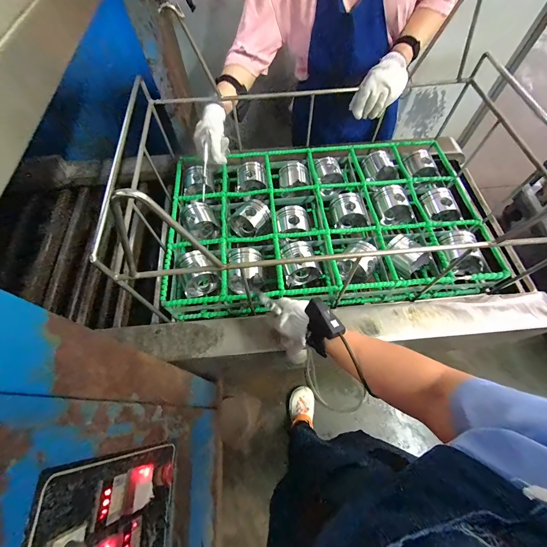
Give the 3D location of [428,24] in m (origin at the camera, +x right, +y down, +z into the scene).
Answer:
(0.395, -0.634, 0.673)

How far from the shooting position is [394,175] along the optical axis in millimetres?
789

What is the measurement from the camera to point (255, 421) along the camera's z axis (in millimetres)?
1174

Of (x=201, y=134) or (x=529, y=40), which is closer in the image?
(x=201, y=134)

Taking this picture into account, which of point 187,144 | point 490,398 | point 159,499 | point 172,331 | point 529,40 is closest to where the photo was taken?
point 490,398

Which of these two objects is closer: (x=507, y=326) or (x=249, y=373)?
(x=507, y=326)

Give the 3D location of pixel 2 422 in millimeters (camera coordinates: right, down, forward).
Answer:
(-215, 119, 210)

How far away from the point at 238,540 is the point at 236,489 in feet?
0.539

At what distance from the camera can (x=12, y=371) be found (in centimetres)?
22.4

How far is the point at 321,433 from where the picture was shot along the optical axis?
115.9 cm

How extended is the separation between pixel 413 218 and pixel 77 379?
2.595 ft

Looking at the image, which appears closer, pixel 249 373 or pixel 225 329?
pixel 225 329

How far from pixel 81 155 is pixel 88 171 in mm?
47

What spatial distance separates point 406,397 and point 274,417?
3.173 feet

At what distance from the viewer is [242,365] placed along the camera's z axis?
122.0 cm

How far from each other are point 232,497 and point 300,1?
1.613 meters

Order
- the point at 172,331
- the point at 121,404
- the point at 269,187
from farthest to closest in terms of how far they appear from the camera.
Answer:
1. the point at 269,187
2. the point at 172,331
3. the point at 121,404

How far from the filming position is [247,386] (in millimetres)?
1208

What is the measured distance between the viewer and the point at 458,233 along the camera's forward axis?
67.2 centimetres

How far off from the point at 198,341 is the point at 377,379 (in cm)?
38.4

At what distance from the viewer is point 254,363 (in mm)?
1228

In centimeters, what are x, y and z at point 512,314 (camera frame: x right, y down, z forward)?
(57.6, 9.8, 63.7)

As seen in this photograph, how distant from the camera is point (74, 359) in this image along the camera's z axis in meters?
0.289
